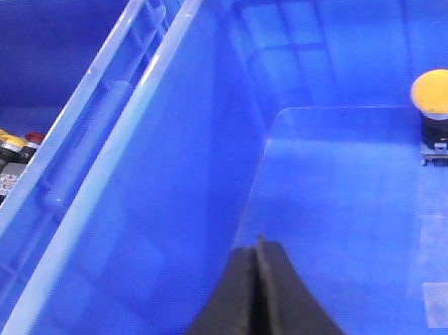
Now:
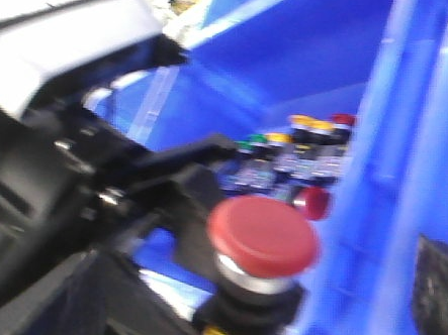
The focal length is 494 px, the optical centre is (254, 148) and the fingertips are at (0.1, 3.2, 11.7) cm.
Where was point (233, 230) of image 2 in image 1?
out of view
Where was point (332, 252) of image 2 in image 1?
out of view
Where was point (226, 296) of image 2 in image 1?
out of view
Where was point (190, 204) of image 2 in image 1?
out of view
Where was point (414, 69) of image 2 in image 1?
[107, 104]
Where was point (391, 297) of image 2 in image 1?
[26, 319]
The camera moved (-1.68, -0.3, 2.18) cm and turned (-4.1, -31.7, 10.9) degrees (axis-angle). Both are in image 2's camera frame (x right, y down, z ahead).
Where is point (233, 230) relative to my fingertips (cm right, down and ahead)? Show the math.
Same point in image 1: out of view, so can't triangulate
Depth ≈ 15.8 cm
Right of the camera = (x - centre x) * depth / focal length = (233 - 254) * 15.8 / 494 = -0.7 cm
Down from the camera = (y - centre y) * depth / focal length = (230 - 148) * 15.8 / 494 = 2.6 cm
From the fingertips = (right, down, depth) - fingertips = (-0.7, 2.6, 15.8) - (0.1, 3.2, 11.7) = (-0.8, -0.6, 4.1) cm
Is that point where the fingertips would close? no
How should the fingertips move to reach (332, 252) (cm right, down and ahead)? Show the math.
Same point in image 1: out of view, so can't triangulate
Depth ≈ 27.5 cm
Right of the camera = (x - centre x) * depth / focal length = (332 - 254) * 27.5 / 494 = 4.3 cm
Down from the camera = (y - centre y) * depth / focal length = (252 - 148) * 27.5 / 494 = 5.8 cm
From the fingertips = (right, down, depth) - fingertips = (4.3, 5.8, 27.5) - (0.1, 3.2, 11.7) = (4.2, 2.6, 15.8) cm
Is that point where the fingertips would close? no
